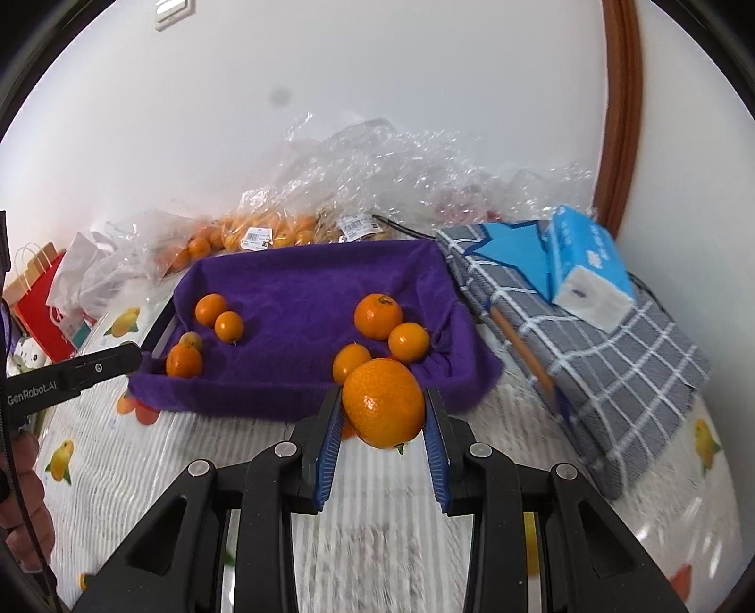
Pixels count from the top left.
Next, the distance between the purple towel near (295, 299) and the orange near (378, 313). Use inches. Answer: 4.8
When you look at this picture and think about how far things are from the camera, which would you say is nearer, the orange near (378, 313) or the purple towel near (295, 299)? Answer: orange
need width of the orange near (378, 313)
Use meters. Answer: 0.037
